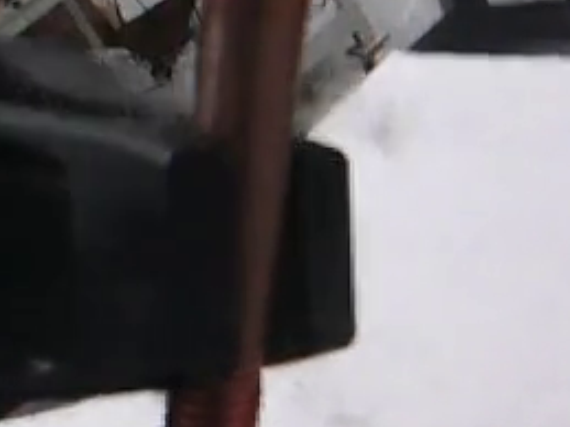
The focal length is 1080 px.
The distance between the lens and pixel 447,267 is 58cm.
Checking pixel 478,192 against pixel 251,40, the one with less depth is pixel 251,40.
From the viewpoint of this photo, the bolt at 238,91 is 9cm away.
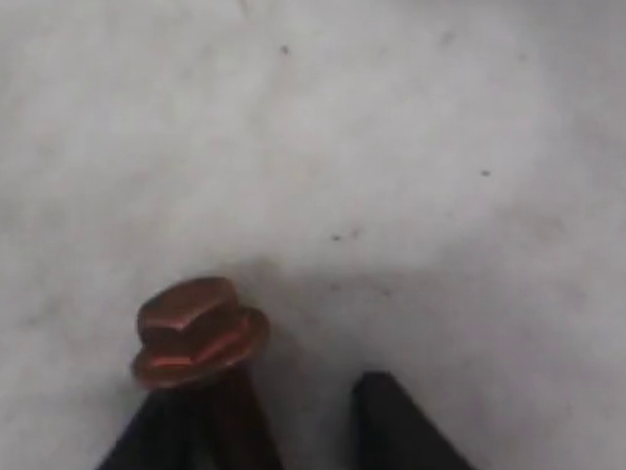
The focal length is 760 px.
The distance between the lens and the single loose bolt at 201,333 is 9cm.
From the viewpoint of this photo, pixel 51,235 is 10cm away.
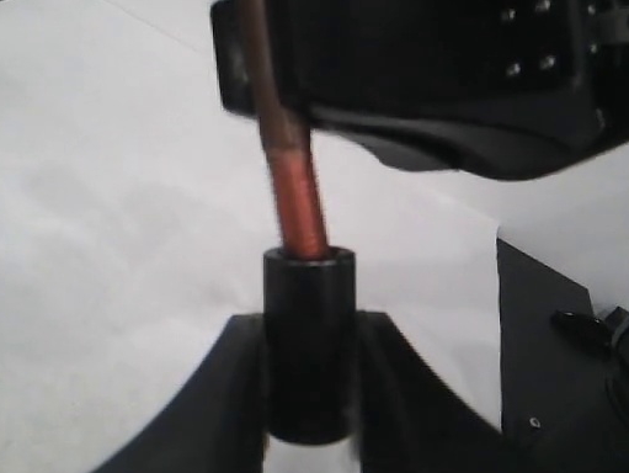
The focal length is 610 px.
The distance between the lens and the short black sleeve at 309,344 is 11cm.
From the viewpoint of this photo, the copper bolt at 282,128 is 11cm away.
